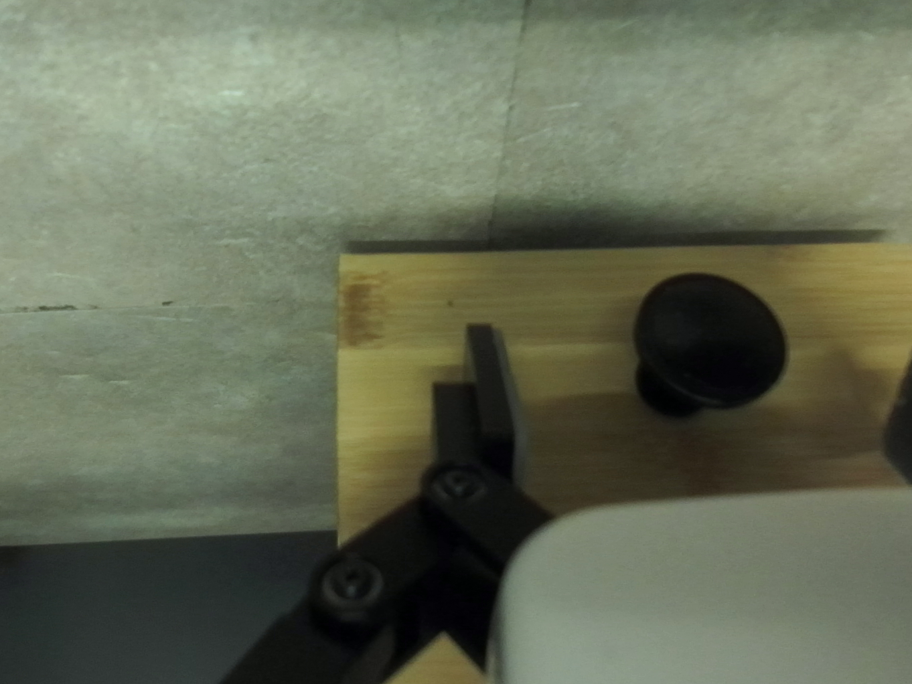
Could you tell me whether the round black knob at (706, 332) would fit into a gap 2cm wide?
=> No
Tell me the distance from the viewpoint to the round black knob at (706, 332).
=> Roughly 15.9cm from the viewpoint.
